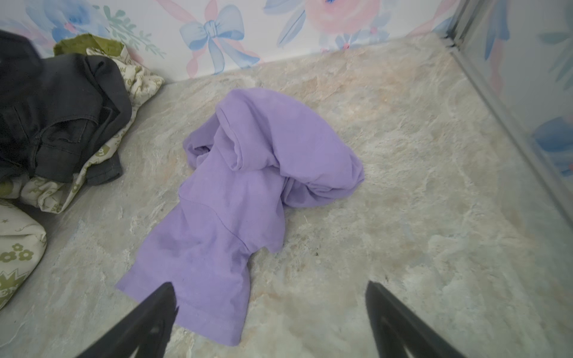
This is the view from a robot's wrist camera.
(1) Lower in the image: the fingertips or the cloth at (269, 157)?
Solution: the fingertips
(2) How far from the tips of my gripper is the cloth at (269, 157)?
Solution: 160 mm
